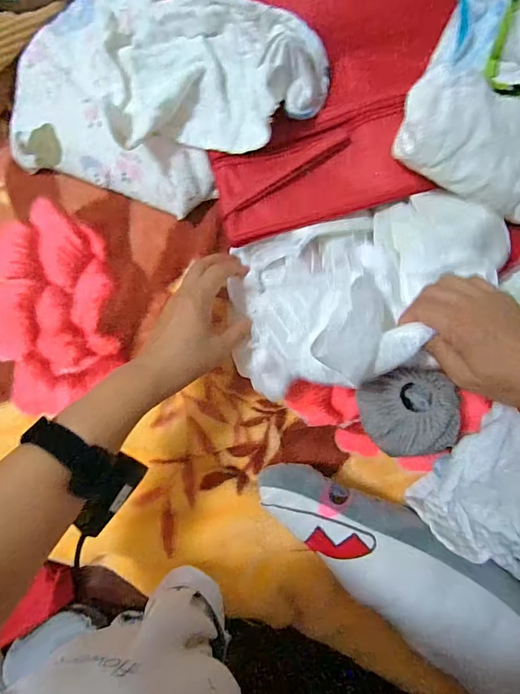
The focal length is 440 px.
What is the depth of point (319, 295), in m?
0.315
